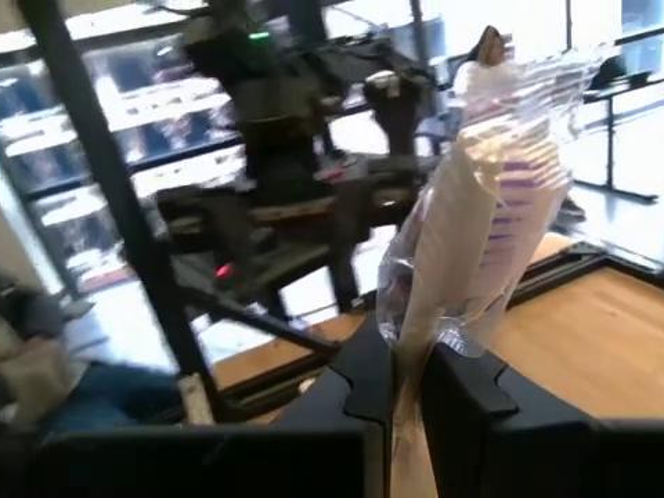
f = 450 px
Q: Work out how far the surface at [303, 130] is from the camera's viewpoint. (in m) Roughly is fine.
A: Roughly 0.32 m
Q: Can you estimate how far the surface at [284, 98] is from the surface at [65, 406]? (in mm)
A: Roughly 1226 mm
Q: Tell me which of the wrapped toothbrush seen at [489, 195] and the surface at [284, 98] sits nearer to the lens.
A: The wrapped toothbrush seen at [489, 195]
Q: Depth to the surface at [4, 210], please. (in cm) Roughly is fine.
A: Roughly 303 cm
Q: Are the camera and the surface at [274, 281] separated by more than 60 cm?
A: Yes
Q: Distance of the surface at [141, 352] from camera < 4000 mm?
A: Yes
